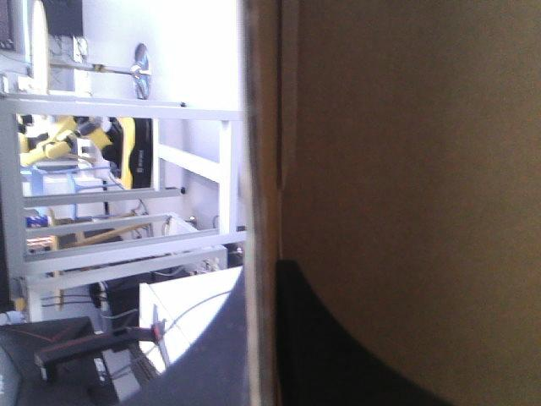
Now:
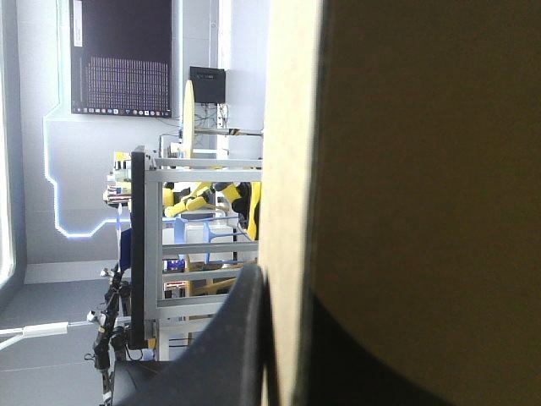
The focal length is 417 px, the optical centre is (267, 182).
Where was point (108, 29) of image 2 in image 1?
out of view
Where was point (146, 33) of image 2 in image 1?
out of view
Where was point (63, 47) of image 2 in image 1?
out of view
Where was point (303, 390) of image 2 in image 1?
on the gripper
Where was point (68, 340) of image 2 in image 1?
out of view
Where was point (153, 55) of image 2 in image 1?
out of view
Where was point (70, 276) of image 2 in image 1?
out of view
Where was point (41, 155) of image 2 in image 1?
out of view
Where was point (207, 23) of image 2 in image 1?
out of view
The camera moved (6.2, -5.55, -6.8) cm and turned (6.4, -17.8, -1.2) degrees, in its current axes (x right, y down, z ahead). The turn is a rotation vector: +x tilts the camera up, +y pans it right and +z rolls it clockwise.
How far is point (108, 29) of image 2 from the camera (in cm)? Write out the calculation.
In image 1: out of view, so can't triangulate
Depth by eye ≈ 439.0 cm
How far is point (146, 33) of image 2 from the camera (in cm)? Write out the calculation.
In image 1: out of view, so can't triangulate
Depth by eye ≈ 447.4 cm
